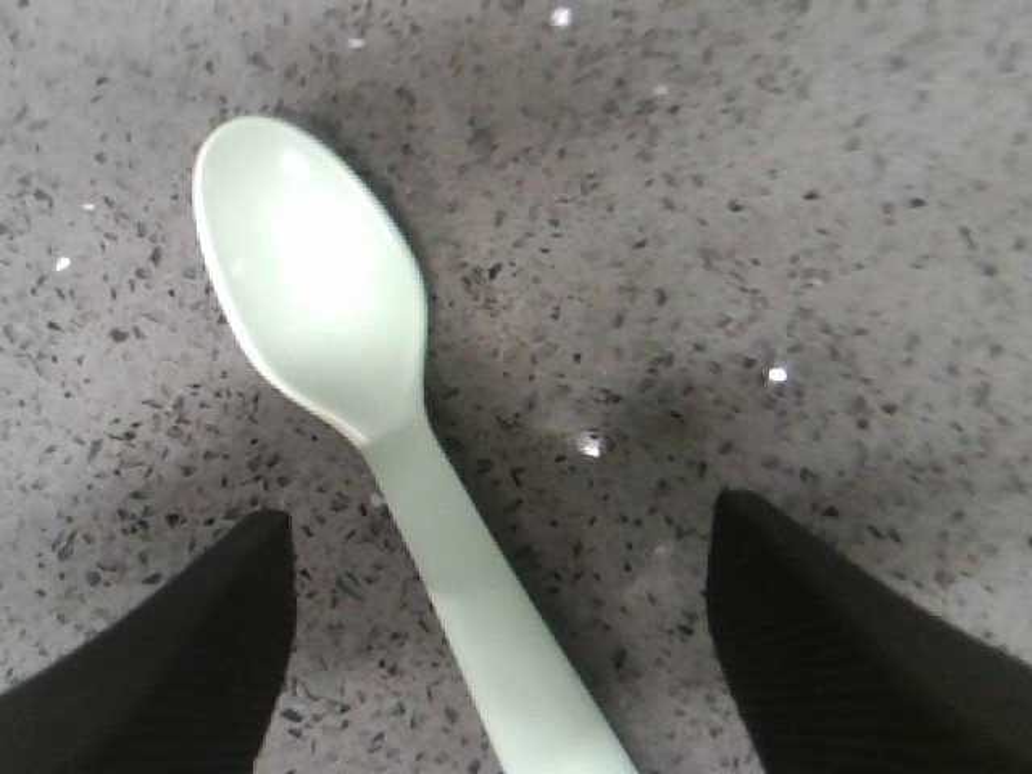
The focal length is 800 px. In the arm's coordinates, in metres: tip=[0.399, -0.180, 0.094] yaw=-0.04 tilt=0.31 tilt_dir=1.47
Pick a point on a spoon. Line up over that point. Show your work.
Spoon: at (342, 378)
Going straight down, the gripper lands at: (494, 508)
Offset right in the picture: about -0.026 m
Offset up in the picture: about 0.024 m
Picture right, in the arm's axes = (cos(yaw), sin(yaw)) = (cos(-0.04), sin(-0.04)) = (0.999, -0.040)
Picture up, in the arm's axes = (-sin(yaw), cos(yaw)) = (0.040, 0.999)
Move = offset right * picture right + offset up * picture up = -0.026 * (0.999, -0.040) + 0.024 * (0.040, 0.999) = (-0.025, 0.025) m
Goal = tip + move = (0.399, -0.180) + (-0.025, 0.025) = (0.374, -0.155) m
Length of the move = sqrt((-0.025)^2 + 0.025^2) = 0.035 m
Lined up before moving (within 0.02 m)? 0.035 >= 0.02, so no
